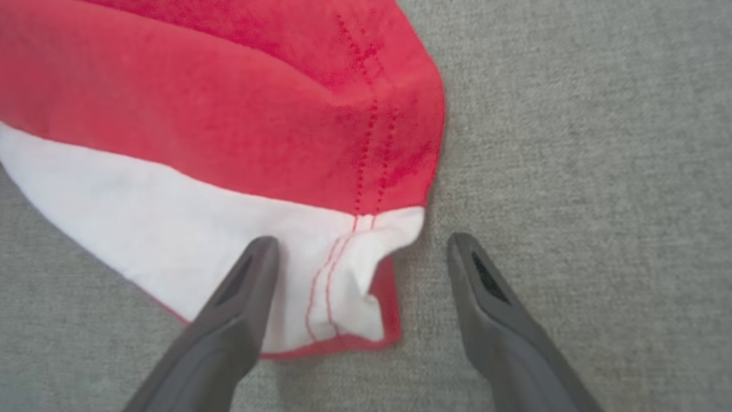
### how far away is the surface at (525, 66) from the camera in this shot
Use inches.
4.7 inches.

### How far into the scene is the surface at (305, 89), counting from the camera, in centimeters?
12.2 centimeters.

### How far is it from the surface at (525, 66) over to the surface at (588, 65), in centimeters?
1.6 centimeters.

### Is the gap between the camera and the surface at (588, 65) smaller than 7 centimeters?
Nope.

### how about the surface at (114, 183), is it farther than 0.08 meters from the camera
Yep.

